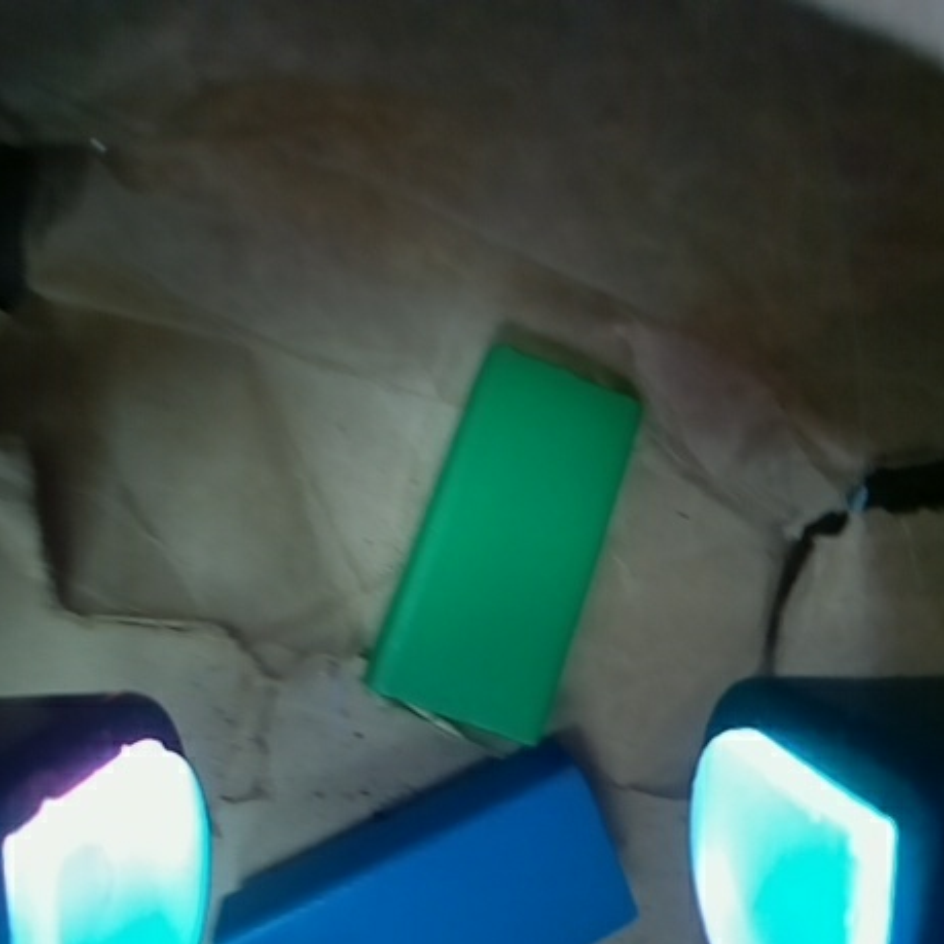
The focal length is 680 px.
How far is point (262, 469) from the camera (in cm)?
12.8
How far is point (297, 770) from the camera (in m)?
0.125
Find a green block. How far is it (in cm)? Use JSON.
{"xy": [509, 546], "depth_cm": 11.6}
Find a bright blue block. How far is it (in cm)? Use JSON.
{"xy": [428, 885], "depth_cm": 10.6}
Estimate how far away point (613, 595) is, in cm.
13.1
